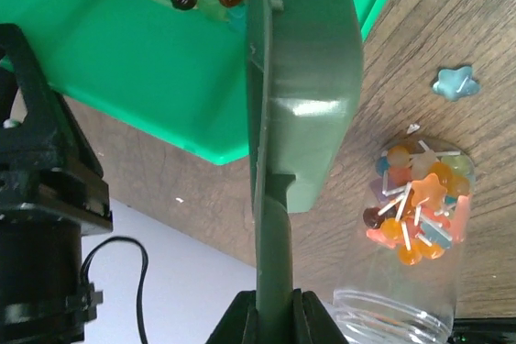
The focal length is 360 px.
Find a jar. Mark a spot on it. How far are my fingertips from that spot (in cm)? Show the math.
Where the fingertips would meet: at (276, 311), depth ≈ 9.5 cm
Jar: at (395, 294), depth ≈ 18.4 cm
Forward = object depth - fingertip depth = 18.4 - 9.5 = 8.9 cm
Right of the fingertips ≈ 6.3 cm
Down from the fingertips ≈ 2.4 cm
Distance = sqrt(forward^2 + right^2 + down^2) = sqrt(8.9^2 + 6.3^2 + 2.4^2) = 11.2 cm
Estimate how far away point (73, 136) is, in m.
0.166
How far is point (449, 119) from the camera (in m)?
0.201
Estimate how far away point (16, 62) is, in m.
0.165
